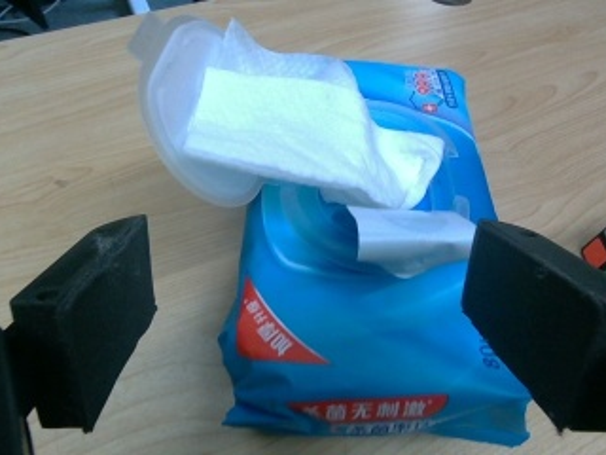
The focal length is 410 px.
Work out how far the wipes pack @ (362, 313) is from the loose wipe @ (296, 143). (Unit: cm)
6 cm
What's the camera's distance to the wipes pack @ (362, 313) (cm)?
14 cm
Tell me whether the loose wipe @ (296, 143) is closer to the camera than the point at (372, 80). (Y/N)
Y
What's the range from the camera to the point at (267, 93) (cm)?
16 cm
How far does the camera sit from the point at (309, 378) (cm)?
13 cm
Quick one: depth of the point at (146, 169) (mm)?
270 mm
